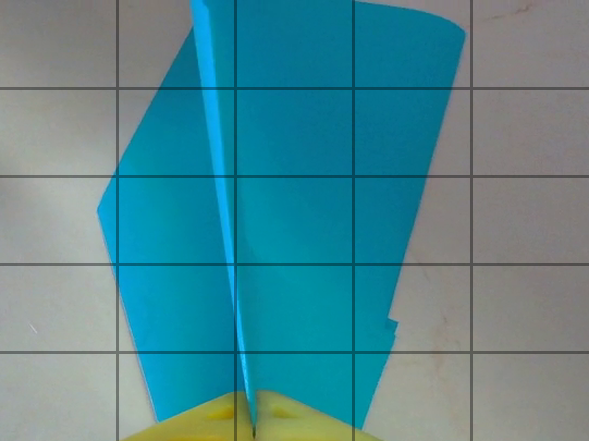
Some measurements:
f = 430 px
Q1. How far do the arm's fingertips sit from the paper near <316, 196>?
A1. 6.7 centimeters

